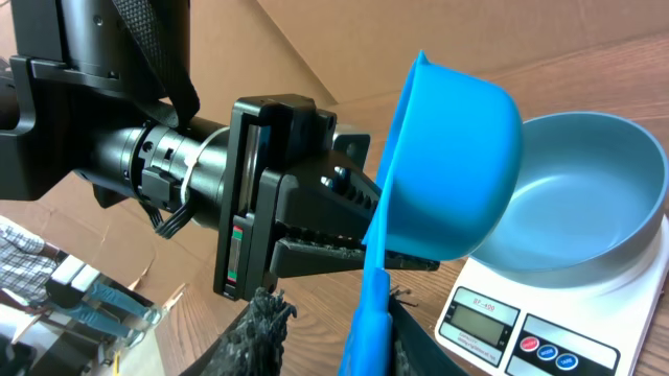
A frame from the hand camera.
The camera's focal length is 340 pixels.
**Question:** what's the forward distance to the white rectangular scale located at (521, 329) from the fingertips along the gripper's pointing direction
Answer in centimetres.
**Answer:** 14.9

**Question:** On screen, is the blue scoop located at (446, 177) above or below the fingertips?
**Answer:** above

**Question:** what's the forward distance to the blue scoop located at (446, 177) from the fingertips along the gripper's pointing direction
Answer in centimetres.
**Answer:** 2.8

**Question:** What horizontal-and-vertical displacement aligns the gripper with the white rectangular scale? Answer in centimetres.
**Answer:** right by 16.8 / down by 16.9

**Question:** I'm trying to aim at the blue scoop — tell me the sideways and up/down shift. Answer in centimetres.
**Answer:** right by 3.7 / up by 2.9

